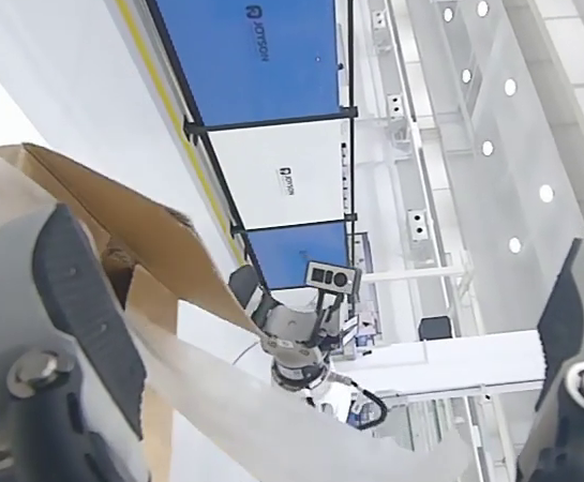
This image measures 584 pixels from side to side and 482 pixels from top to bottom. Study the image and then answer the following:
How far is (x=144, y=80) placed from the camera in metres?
2.738

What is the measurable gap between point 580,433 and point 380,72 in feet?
23.617

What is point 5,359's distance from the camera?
0.268 ft

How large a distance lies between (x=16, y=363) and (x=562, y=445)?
84 mm

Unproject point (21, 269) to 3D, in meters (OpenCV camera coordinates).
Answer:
(-0.047, 0.005, 0.092)

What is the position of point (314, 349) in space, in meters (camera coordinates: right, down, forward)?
(0.025, 0.117, 0.554)

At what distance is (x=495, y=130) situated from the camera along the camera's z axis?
6.709 meters

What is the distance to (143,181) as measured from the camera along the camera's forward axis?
2.695 metres

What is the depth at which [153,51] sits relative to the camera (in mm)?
2843

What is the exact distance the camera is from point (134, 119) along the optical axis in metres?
2.614

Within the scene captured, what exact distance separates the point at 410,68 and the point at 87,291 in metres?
7.592

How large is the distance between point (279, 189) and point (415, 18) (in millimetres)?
4547

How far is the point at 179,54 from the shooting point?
2.868 meters

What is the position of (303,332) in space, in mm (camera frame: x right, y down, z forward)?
(14, 99, 559)

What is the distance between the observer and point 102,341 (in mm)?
96

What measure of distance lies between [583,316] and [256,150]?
3601mm

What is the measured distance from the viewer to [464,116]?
7158mm

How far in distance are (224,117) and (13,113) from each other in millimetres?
2846
